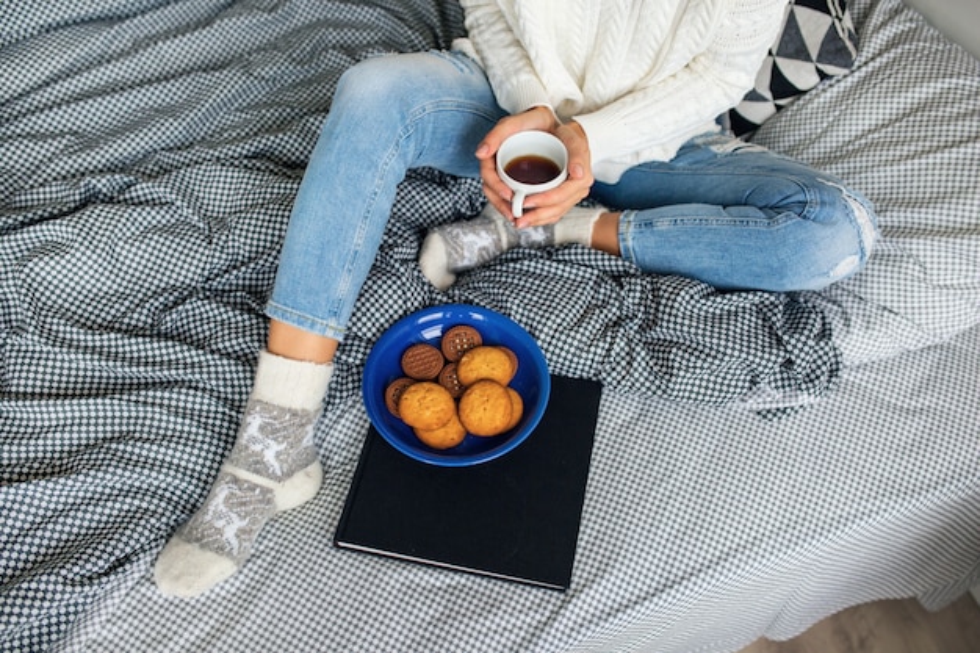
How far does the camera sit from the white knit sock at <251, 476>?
Around 1.095m.
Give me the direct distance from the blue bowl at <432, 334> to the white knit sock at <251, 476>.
I'd say 0.244m.
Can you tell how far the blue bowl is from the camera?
Roughly 1.188m.
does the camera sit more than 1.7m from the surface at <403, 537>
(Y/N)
N
